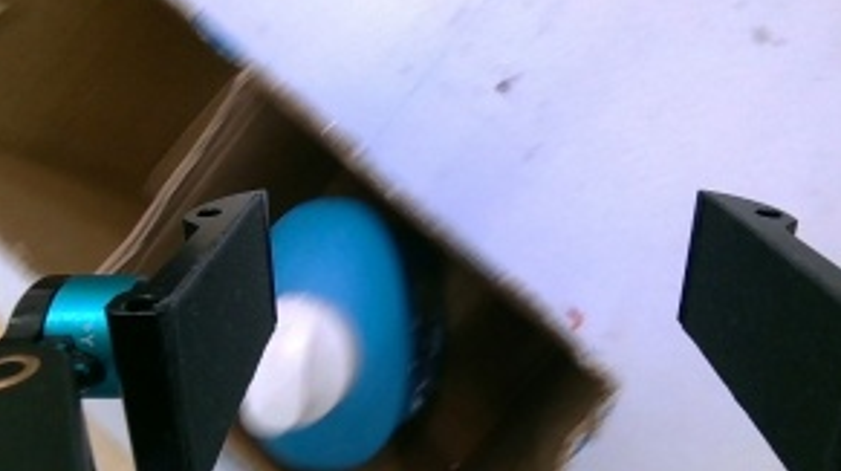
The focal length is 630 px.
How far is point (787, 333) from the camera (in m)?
0.08
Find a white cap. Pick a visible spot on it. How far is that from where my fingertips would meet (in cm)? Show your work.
Where the fingertips would meet: pixel (478, 261), depth: about 11.4 cm
White cap: pixel (307, 365), depth: about 15.2 cm
Forward = object depth - fingertip depth = 15.2 - 11.4 = 3.8 cm
Right of the fingertips: about -3.8 cm
Down from the fingertips: about 2.8 cm
Distance = sqrt(forward^2 + right^2 + down^2) = sqrt(3.8^2 + (-3.8)^2 + 2.8^2) = 6.1 cm
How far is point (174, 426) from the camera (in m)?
0.07
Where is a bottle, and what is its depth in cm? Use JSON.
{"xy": [342, 382], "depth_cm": 16.2}
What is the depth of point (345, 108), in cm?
37.0
